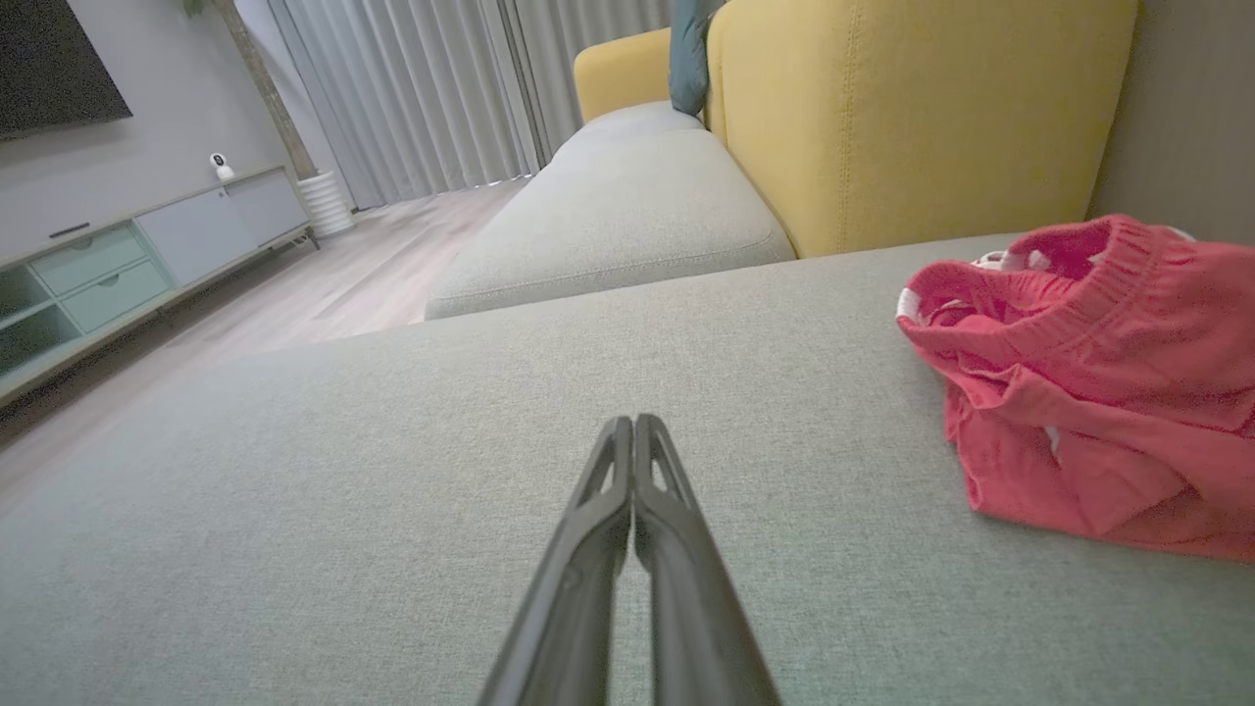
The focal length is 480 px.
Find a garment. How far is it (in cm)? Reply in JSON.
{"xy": [1088, 382], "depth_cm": 16.8}
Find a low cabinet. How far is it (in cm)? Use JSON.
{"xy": [119, 265], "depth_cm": 180.9}
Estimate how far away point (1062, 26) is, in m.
0.429
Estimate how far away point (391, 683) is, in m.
0.201
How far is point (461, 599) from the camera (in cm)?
22.2
